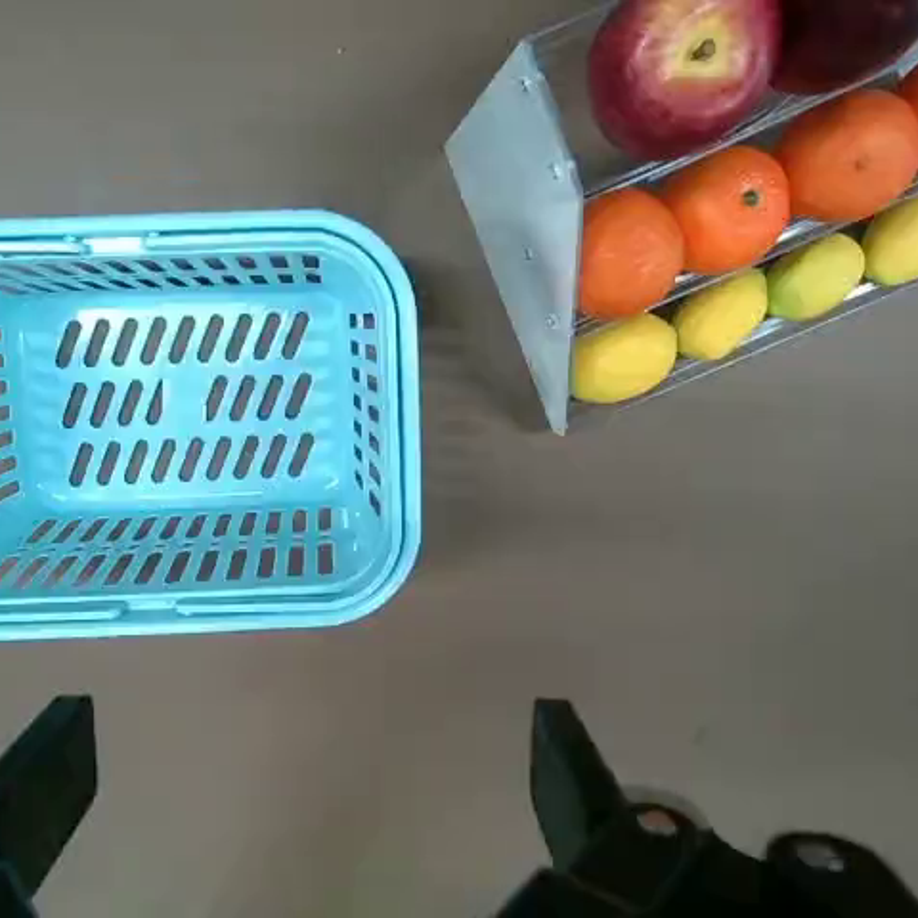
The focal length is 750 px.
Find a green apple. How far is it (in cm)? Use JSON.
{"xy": [813, 274], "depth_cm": 54.1}
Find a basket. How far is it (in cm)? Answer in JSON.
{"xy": [402, 412], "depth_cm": 41.6}
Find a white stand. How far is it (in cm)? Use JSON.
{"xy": [515, 249], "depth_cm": 49.3}
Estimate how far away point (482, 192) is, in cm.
51.2
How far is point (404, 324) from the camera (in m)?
0.40
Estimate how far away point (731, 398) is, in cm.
60.4
